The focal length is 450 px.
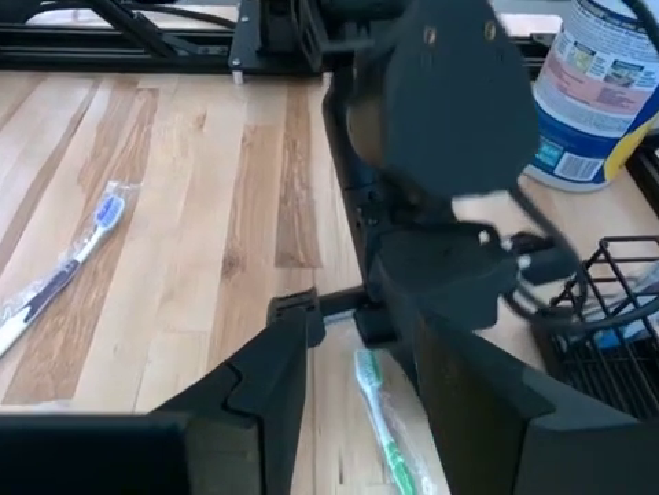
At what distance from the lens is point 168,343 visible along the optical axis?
32.4 cm

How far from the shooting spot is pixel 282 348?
3.15 inches

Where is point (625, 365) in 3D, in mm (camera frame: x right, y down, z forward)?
(208, 83, 317)

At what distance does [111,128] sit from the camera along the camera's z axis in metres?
0.471

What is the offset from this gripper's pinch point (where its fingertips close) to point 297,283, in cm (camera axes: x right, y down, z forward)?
(-3.4, 1.1, 25.2)

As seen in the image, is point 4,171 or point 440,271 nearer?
point 440,271

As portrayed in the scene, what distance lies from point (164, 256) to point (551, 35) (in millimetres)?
566

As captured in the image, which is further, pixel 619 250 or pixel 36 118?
pixel 36 118

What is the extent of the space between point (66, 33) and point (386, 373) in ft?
1.865

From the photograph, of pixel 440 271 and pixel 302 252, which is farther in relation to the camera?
pixel 302 252

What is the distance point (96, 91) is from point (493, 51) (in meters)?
0.491

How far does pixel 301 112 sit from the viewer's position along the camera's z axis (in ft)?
1.651

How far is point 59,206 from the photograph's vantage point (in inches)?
15.69

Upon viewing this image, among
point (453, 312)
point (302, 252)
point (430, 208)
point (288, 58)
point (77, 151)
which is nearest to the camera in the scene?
point (453, 312)

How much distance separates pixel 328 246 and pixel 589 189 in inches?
10.32

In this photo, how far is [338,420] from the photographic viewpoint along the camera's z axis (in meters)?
0.296

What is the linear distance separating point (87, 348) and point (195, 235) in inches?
4.86

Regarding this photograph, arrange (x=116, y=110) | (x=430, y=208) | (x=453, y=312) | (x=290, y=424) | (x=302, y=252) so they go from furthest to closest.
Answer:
(x=116, y=110), (x=302, y=252), (x=430, y=208), (x=453, y=312), (x=290, y=424)

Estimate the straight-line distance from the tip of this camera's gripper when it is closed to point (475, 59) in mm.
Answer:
112

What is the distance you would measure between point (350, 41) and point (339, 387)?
219 millimetres

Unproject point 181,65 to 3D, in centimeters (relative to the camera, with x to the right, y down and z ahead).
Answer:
(-17.8, -21.9, 53.1)

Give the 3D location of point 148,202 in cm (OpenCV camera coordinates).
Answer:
(-16.8, -4.1, 40.8)

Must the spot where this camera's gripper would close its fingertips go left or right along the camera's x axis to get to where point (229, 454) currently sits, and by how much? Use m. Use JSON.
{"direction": "left", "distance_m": 0.018}

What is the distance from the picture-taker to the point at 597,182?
1.399 feet

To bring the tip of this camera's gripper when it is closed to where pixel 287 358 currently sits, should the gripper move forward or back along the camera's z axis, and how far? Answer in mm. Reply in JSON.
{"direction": "back", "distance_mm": 33}

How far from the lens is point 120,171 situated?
0.432 metres

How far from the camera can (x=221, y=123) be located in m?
0.484
